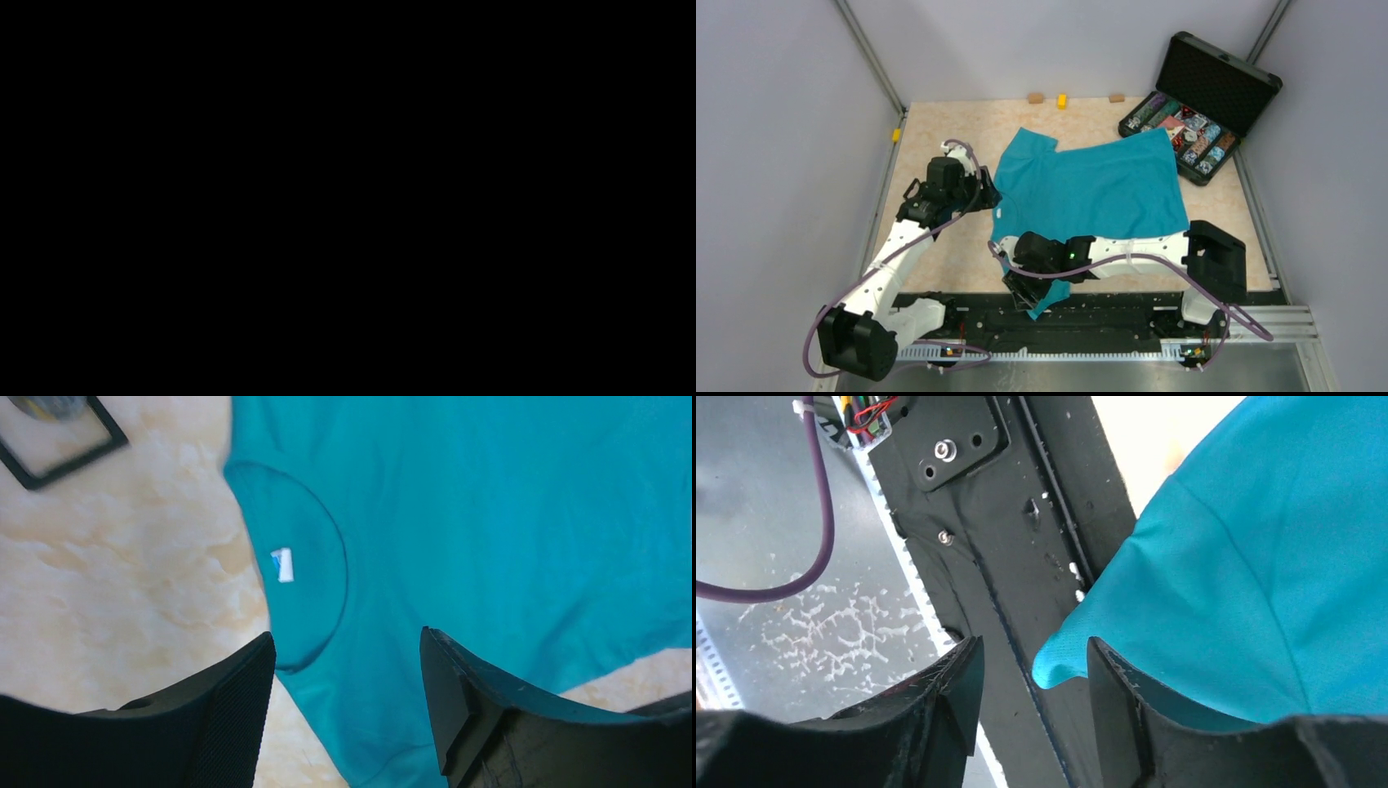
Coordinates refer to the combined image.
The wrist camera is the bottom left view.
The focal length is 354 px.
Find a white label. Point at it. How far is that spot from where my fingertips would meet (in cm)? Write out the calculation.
Where the fingertips would meet: at (351, 638), depth ≈ 14.9 cm
White label: at (281, 565), depth ≈ 28.8 cm
Ahead = object depth - fingertip depth = 28.8 - 14.9 = 13.9 cm
Right of the fingertips ≈ -5.7 cm
Down from the fingertips ≈ -4.1 cm
Distance = √(ahead² + right² + down²) = √(13.9² + (-5.7)² + (-4.1)²) = 15.6 cm
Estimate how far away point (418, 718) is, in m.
0.338
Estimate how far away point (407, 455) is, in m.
0.320
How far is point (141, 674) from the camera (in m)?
0.262
